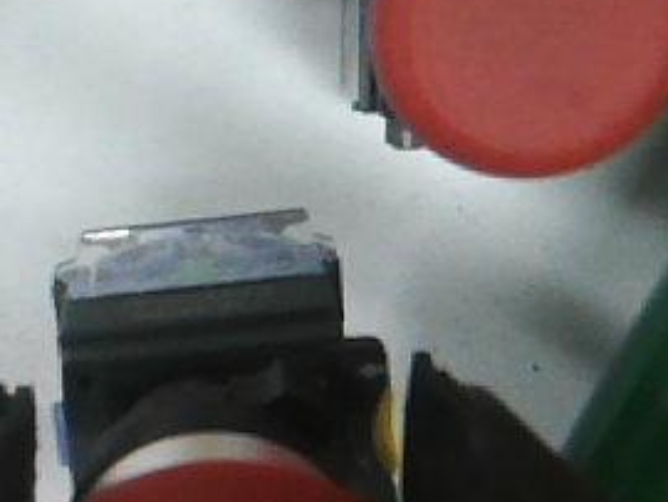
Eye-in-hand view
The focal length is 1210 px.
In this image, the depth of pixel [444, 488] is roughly 119 mm.
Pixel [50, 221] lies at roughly 223 mm from the camera.
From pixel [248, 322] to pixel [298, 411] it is 12 mm.
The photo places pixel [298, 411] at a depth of 143 mm.
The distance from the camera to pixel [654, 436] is 170 mm.
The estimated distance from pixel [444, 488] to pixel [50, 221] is 125 mm.
